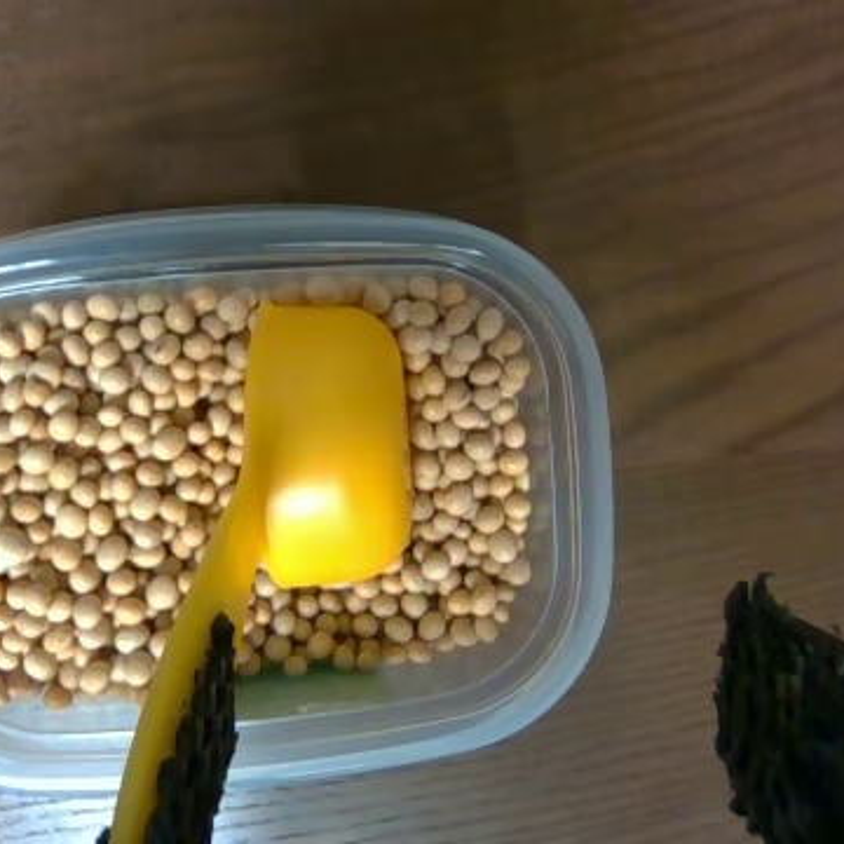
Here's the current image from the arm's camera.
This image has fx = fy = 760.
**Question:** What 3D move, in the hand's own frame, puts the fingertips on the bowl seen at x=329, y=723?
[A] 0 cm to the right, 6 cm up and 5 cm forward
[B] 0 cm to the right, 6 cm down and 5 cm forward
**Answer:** B

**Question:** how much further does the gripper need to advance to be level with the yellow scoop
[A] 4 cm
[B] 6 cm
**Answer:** B

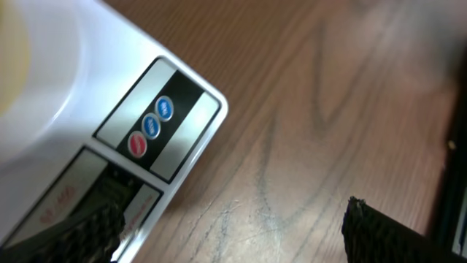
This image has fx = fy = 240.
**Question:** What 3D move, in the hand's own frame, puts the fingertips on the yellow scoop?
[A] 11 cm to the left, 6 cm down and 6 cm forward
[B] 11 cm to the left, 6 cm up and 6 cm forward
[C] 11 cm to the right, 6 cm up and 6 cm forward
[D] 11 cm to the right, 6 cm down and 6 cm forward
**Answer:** B

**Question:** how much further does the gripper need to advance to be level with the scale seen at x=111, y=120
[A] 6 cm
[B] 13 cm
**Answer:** A

